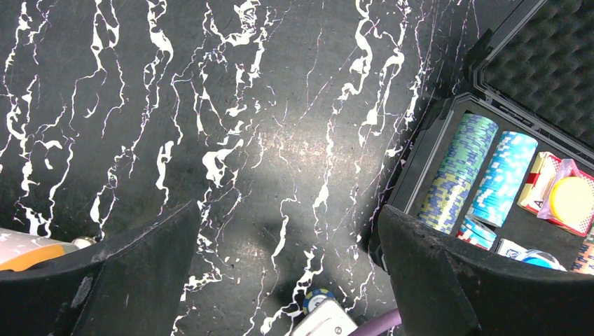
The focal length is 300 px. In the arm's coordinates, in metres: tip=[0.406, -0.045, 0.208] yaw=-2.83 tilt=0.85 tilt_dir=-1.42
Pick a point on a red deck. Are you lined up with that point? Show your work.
Red deck: pixel (538, 183)
Where the gripper would land if lowered vertically: (259, 180)
Error right in the image ≈ 0.298 m
Error up in the image ≈ -0.004 m
Image right, in the arm's axes = (cos(yaw), sin(yaw)) = (cos(-2.83), sin(-2.83)) = (-0.952, -0.307)
Image up, in the arm's axes = (-sin(yaw), cos(yaw)) = (0.307, -0.952)
Move = error right · image right + error up · image up = 0.298 · (-0.952, -0.307) + (-0.004) · (0.307, -0.952) = (-0.285, -0.088) m
New position = tip + move = (0.406, -0.045) + (-0.285, -0.088) = (0.121, -0.133) m
Length of the move = √((-0.285)² + (-0.088)²) = 0.298 m
Lined up (within 0.02 m)? 0.298 ≥ 0.02, so no
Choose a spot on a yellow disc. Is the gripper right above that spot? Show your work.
Yellow disc: pixel (572, 199)
Where the gripper would land if lowered vertically: (259, 180)
Error right in the image ≈ 0.322 m
Error up in the image ≈ -0.019 m
Image right, in the arm's axes = (cos(yaw), sin(yaw)) = (cos(-2.83), sin(-2.83)) = (-0.952, -0.307)
Image up, in the arm's axes = (-sin(yaw), cos(yaw)) = (0.307, -0.952)
Move = error right · image right + error up · image up = 0.322 · (-0.952, -0.307) + (-0.019) · (0.307, -0.952) = (-0.312, -0.081) m
New position = tip + move = (0.406, -0.045) + (-0.312, -0.081) = (0.094, -0.126) m
Length of the move = √((-0.312)² + (-0.081)²) = 0.322 m
Lined up (within 0.02 m)? 0.322 ≥ 0.02, so no
